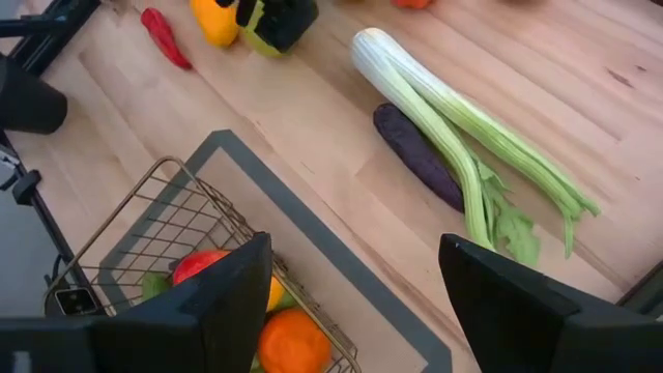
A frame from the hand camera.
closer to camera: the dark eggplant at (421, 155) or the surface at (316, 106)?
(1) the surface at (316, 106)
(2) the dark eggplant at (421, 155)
(2) the dark eggplant at (421, 155)
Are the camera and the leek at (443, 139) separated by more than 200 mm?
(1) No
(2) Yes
(2) Yes
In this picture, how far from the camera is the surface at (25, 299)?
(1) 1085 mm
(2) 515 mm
(2) 515 mm
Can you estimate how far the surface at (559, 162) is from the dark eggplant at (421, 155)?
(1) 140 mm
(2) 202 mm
(1) 140 mm
